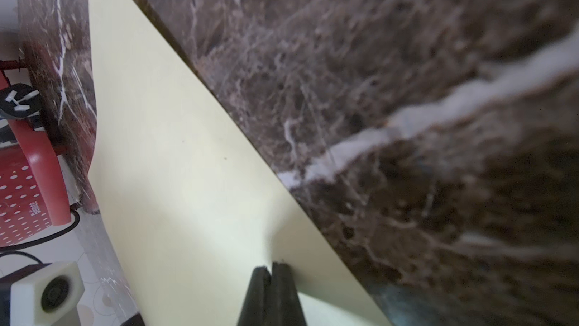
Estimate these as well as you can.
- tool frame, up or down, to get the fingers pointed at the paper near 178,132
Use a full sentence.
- For pointing at the paper near 178,132, the required vertical shift in the tool frame is up.
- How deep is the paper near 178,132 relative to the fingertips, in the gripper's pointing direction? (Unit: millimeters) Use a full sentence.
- Projected onto the approach axis, the distance from the fingertips to the paper near 178,132 comes to 37 mm.
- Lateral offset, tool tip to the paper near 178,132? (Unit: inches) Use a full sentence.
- Seen from the wrist camera, the paper near 178,132 is offset from the fingertips by 1.7 in to the left.
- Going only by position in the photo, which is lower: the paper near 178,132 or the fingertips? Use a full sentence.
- The fingertips are lower in the photo.
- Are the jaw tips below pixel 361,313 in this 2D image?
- No.
